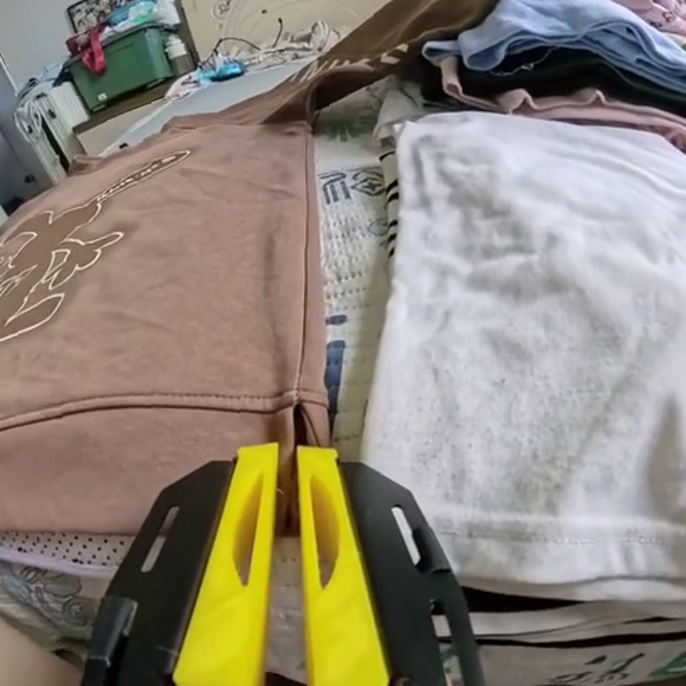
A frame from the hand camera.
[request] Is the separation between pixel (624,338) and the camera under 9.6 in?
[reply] Yes.
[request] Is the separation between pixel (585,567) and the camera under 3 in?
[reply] No.
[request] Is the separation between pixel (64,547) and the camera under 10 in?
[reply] Yes.
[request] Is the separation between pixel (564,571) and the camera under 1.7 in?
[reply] No.
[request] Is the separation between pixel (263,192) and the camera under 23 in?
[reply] Yes.
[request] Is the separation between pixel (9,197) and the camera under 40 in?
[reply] No.
